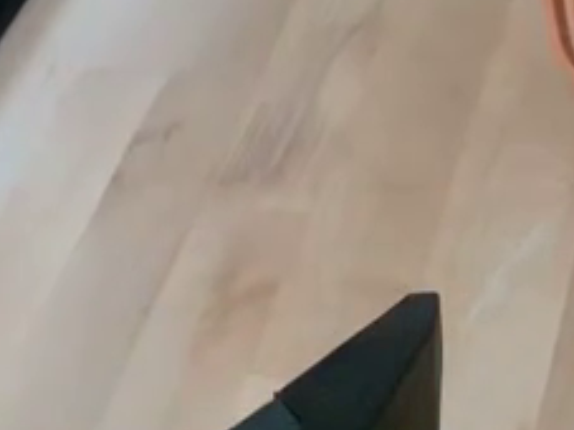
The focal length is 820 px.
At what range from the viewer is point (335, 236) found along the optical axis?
0.899 feet

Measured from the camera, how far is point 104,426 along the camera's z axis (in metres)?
0.280

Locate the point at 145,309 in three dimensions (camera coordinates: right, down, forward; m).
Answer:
(-0.046, 0.032, 0.297)

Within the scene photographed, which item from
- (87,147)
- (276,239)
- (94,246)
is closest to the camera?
(276,239)

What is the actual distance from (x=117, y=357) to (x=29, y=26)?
200 mm

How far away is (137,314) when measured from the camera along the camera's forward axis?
0.975ft

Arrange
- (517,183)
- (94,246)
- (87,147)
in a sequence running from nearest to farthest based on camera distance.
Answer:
(517,183), (94,246), (87,147)

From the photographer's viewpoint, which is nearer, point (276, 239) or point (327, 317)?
point (327, 317)

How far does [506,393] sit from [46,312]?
0.570 feet

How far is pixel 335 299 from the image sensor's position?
10.31 inches

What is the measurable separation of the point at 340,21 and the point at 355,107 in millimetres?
46

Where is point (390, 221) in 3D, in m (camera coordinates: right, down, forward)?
(0.034, 0.002, 0.266)

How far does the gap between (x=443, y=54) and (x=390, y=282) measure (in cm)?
9.1

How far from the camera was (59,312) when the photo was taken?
1.034 ft

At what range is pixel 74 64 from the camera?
1.283 feet

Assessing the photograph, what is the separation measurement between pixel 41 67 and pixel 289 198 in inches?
6.50

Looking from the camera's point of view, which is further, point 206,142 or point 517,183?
point 206,142

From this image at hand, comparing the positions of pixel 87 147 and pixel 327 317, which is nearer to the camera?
pixel 327 317

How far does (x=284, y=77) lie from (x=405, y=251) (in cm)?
10.0

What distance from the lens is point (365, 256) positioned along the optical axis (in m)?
0.264

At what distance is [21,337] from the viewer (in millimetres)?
318

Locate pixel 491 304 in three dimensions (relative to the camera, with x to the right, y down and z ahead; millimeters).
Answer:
(60, 26, 234)

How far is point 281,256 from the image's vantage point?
280mm
